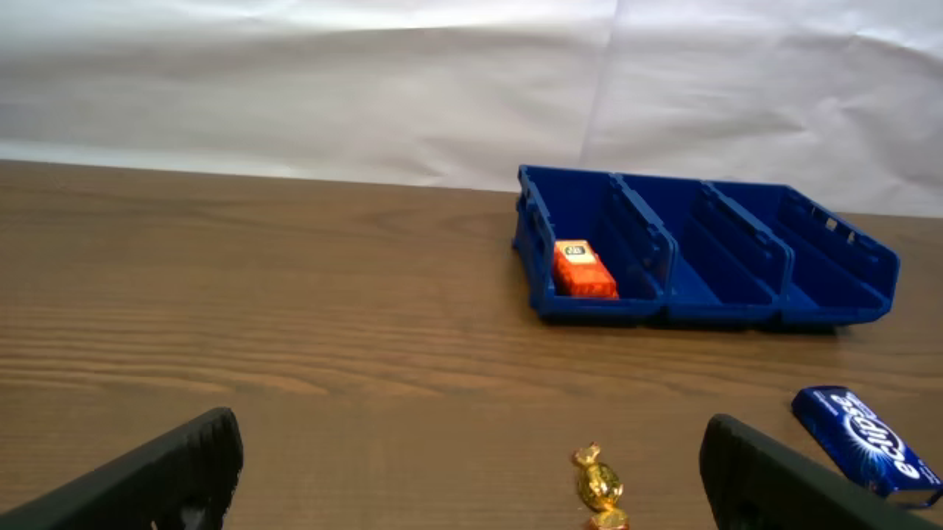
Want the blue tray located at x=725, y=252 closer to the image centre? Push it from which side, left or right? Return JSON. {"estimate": "right"}
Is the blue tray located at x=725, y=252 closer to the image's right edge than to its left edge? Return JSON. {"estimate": "yes"}
